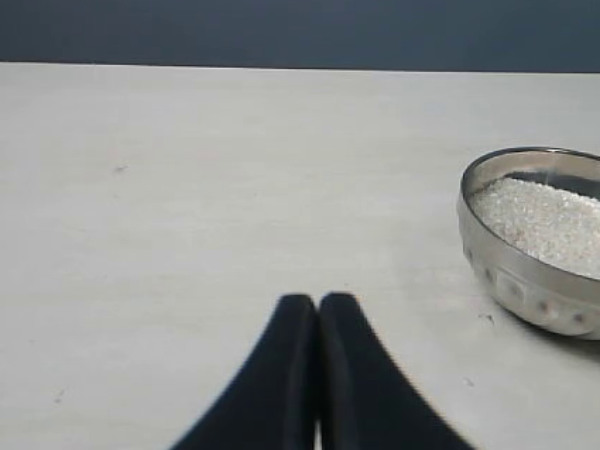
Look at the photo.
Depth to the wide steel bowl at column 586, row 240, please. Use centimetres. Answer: 44.6 cm
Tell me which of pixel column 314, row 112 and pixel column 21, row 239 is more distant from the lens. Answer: Pixel column 314, row 112
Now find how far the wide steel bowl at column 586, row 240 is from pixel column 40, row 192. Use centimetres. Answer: 36.9 cm
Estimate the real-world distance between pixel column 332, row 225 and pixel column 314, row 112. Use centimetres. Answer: 17.8 cm
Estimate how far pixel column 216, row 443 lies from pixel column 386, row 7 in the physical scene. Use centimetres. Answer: 90.5 cm
